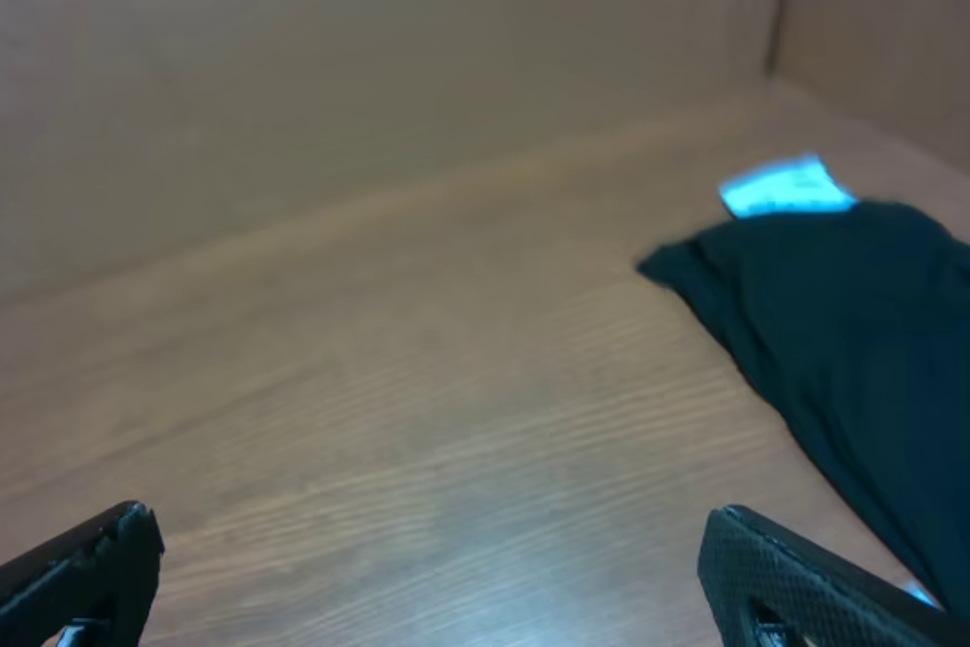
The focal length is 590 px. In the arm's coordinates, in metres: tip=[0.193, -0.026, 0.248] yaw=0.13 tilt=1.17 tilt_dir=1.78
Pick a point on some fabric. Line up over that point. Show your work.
Fabric: at (852, 304)
Where the gripper would land: below the picture
Gap right in the picture ≈ 0.250 m
Gap up in the picture ≈ 0.244 m
Picture right, in the arm's axes = (cos(yaw), sin(yaw)) = (cos(0.13), sin(0.13)) = (0.992, 0.130)
Picture up, in the arm's axes = (-sin(yaw), cos(yaw)) = (-0.130, 0.992)
Move = gap right · picture right + gap up · picture up = 0.250 · (0.992, 0.130) + 0.244 · (-0.130, 0.992) = (0.216, 0.275) m
Goal = tip + move = (0.193, -0.026) + (0.216, 0.275) = (0.409, 0.249) m
Distance to move = √(0.216² + 0.275²) = 0.350 m
Lined up before moving (within 0.02 m)? 0.350 ≥ 0.02, so no
